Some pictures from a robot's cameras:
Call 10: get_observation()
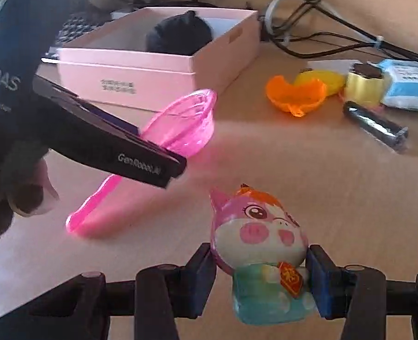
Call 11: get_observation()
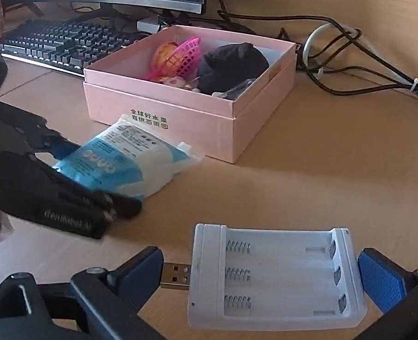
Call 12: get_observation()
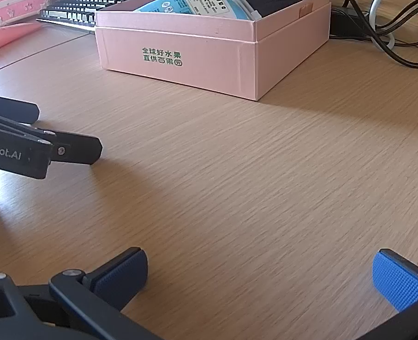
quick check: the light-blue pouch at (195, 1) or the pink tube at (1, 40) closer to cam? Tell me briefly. the light-blue pouch
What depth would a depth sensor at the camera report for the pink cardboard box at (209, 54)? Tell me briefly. Roughly 276 mm from the viewpoint.
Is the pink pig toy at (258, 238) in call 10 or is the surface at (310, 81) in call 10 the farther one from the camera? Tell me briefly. The surface at (310, 81) in call 10, by depth.
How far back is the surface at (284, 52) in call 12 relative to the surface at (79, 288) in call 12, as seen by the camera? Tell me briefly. Around 212 mm deeper.
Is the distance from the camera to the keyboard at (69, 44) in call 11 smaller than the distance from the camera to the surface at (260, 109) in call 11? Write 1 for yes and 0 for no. 0
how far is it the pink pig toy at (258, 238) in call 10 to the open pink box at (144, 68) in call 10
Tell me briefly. About 268 mm.
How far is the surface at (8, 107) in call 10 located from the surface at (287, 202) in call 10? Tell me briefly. Estimated: 198 mm.
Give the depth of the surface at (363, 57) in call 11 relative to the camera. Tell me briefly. Looks like 483 mm.
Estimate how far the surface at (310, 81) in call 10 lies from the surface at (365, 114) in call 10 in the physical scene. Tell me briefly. They're about 68 mm apart.
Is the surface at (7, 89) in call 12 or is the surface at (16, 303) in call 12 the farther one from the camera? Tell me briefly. The surface at (7, 89) in call 12, by depth.
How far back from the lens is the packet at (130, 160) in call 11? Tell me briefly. Looks like 280 mm.
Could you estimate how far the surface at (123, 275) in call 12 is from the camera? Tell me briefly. About 108 mm.
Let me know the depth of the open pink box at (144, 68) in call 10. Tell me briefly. I'd say 340 mm.
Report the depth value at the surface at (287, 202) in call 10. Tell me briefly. 253 mm, roughly.
